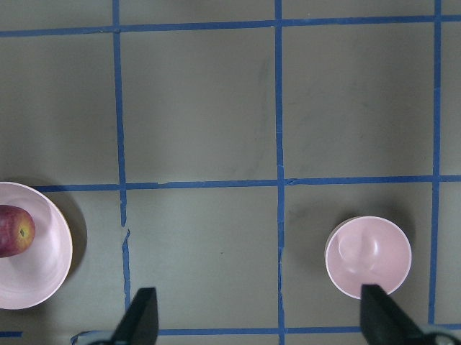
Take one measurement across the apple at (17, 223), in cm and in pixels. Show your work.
Physical size ~ 6.6 cm
Opposite edges: (17, 207), (17, 254)
Apparent size = 254 - 207 = 47 px
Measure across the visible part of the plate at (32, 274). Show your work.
Physical size ~ 17.4 cm
Opposite edges: (36, 190), (36, 304)
Apparent size = 304 - 190 = 114 px
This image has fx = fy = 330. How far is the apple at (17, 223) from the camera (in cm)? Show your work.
Distance = focal length * physical size / apparent size = 330 * 6.6 / 47 = 46.3 cm
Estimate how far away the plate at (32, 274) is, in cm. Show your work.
Distance = focal length * physical size / apparent size = 330 * 17.4 / 114 = 50.4 cm
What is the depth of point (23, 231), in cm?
47.0
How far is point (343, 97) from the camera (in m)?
0.49
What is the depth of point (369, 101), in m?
0.49
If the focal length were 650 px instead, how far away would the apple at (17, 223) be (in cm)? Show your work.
Distance = focal length * physical size / apparent size = 650 * 6.6 / 47 = 91.3 cm
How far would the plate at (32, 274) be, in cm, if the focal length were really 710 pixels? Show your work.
Distance = focal length * physical size / apparent size = 710 * 17.4 / 114 = 108.4 cm
